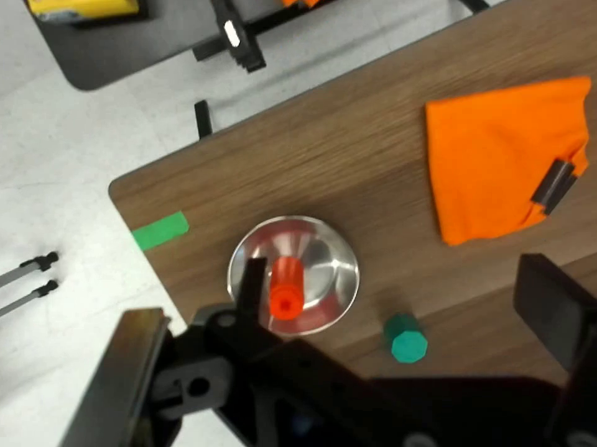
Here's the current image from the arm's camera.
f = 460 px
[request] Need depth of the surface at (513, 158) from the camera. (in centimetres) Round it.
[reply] About 45 centimetres.
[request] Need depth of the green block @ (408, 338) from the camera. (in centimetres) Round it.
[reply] About 48 centimetres.
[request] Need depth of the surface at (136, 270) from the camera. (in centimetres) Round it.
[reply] About 126 centimetres.
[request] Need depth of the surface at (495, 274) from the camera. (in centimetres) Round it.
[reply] About 51 centimetres.
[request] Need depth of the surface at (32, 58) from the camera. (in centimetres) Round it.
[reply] About 109 centimetres.
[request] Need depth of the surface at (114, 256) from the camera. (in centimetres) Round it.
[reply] About 126 centimetres.
